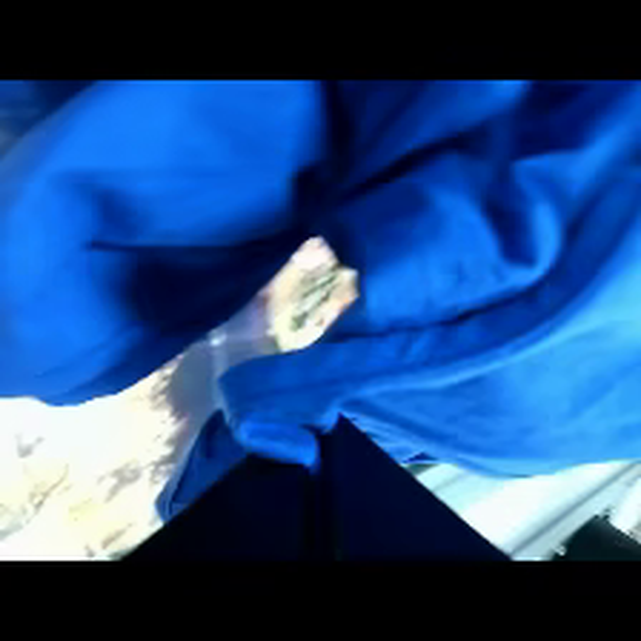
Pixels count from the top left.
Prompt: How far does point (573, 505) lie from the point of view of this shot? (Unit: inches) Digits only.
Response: 23.4

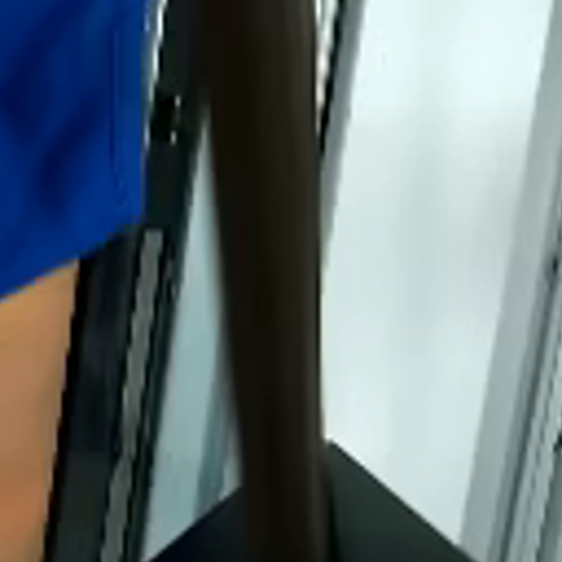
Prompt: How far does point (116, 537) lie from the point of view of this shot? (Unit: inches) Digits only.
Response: 13.1

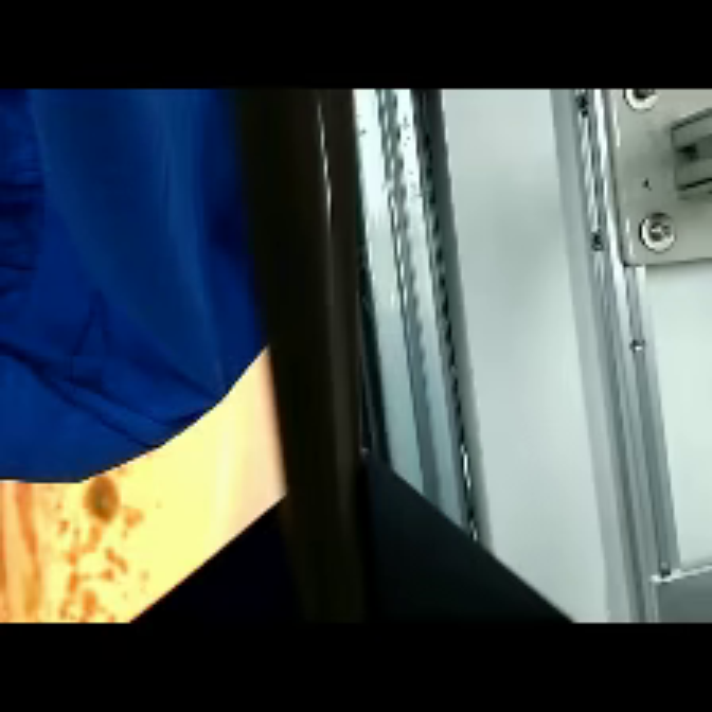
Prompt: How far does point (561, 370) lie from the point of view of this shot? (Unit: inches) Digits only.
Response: 15.3

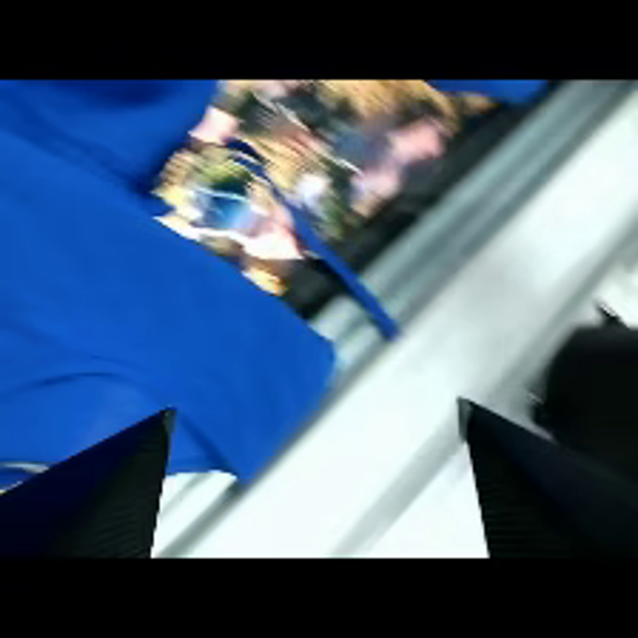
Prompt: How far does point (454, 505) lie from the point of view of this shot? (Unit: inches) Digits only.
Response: 17.7

